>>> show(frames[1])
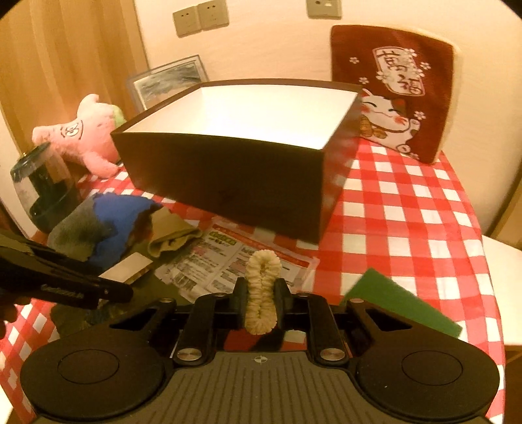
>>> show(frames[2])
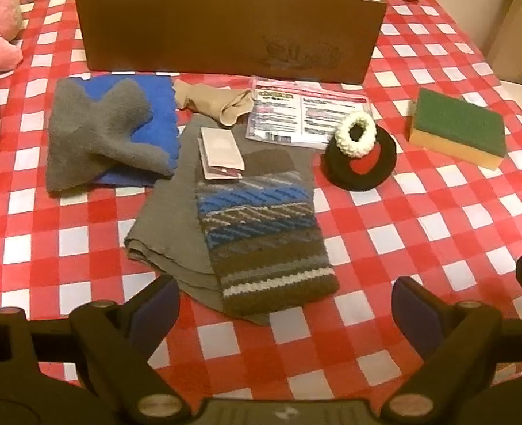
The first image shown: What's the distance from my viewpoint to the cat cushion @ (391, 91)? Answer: 319 mm.
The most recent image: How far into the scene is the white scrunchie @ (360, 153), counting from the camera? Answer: 401 mm.
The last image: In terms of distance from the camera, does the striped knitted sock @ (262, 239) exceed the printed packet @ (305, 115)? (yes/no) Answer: No.
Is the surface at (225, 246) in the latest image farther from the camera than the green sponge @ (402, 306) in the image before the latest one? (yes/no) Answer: Yes.
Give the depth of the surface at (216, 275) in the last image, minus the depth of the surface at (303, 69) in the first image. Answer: -209 mm.
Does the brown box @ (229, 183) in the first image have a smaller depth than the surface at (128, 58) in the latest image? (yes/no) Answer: Yes.
